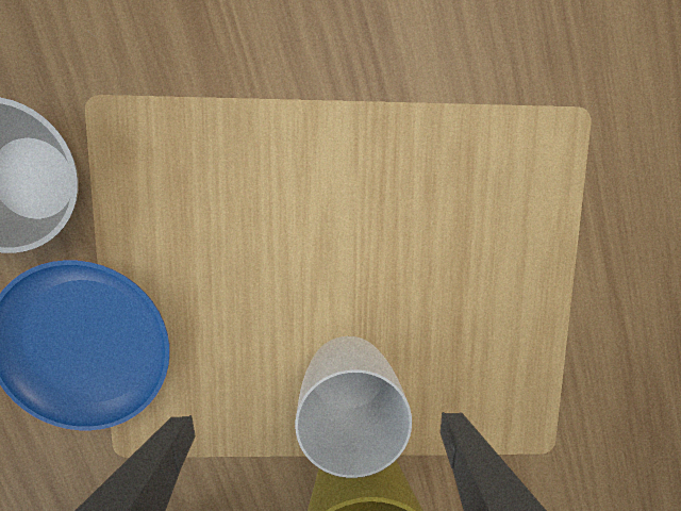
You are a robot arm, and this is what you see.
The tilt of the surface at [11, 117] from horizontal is 59°.
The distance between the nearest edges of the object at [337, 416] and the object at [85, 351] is 10.2 cm.
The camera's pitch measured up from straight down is 9°.
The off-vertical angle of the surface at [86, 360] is 90°.
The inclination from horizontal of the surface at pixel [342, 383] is 0°.
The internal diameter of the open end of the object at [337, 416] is 7.0 cm.
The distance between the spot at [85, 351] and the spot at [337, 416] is 20.2 cm.
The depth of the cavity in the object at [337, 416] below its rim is 6.9 cm.
